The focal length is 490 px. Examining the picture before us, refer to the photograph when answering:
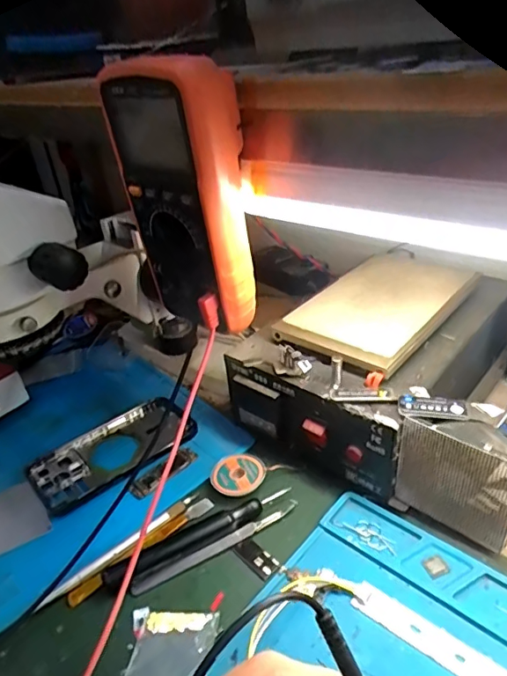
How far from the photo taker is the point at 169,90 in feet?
0.904

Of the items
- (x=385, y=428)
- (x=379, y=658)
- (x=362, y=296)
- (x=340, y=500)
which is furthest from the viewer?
(x=362, y=296)

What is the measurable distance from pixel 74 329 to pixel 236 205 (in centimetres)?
39.9

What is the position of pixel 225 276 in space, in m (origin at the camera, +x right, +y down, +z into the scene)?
(-0.019, -0.041, 0.330)

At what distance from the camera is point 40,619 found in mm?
335

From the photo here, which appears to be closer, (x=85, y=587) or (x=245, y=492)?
(x=85, y=587)

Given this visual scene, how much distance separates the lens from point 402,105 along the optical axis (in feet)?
0.768

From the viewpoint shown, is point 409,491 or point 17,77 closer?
point 409,491

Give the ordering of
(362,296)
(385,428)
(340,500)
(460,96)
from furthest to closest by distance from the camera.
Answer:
1. (362,296)
2. (340,500)
3. (385,428)
4. (460,96)

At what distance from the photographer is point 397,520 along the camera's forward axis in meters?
0.370

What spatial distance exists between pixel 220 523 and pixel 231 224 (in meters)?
0.221

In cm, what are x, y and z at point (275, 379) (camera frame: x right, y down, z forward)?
(1.8, 3.4, 40.3)

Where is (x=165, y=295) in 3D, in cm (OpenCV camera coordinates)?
(-7.0, -3.4, 39.1)

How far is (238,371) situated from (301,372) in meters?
0.061

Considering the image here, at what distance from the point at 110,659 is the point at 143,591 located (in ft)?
0.148

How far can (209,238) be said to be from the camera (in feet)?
1.027

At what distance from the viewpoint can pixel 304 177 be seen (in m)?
0.312

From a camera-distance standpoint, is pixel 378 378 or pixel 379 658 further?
pixel 378 378

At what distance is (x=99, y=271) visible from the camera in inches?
17.22

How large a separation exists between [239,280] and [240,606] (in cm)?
21.8

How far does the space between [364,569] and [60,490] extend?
0.259 m

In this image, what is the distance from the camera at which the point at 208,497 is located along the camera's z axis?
40.6 centimetres

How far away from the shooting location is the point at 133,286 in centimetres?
46.8
